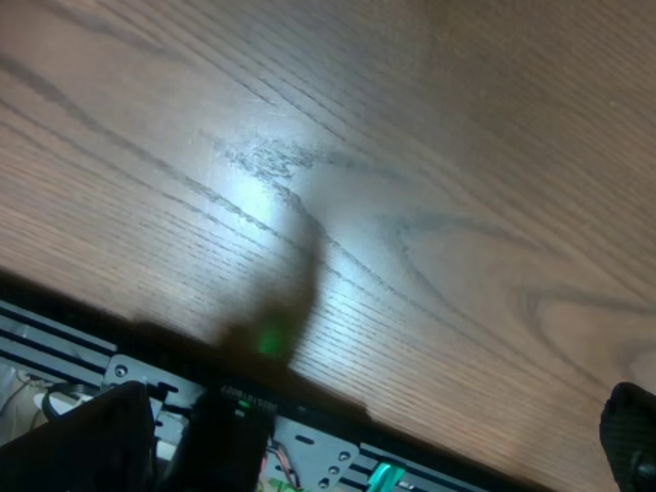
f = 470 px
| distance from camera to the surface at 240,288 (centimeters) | 34.9 |
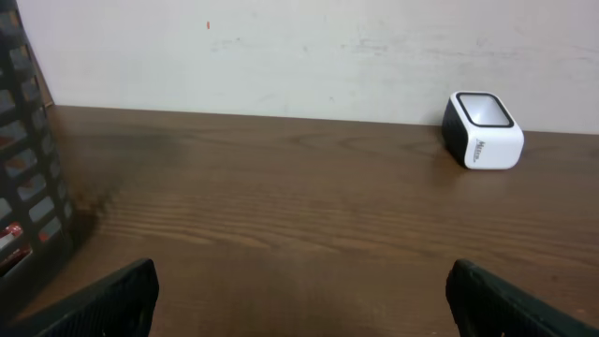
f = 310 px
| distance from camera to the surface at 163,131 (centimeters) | 55.0 |
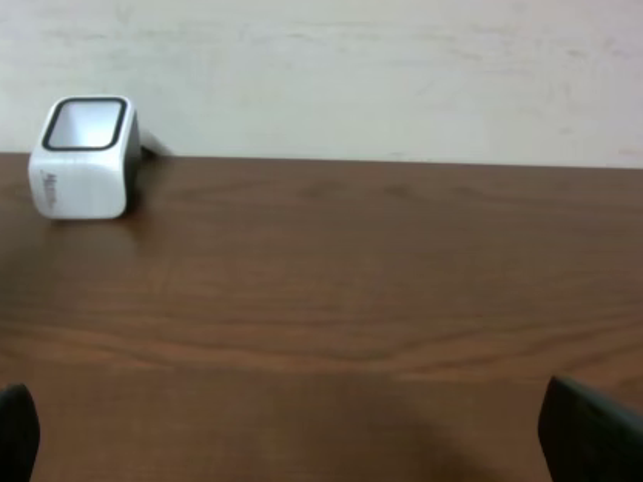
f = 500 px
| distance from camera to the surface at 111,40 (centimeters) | 53.0 |
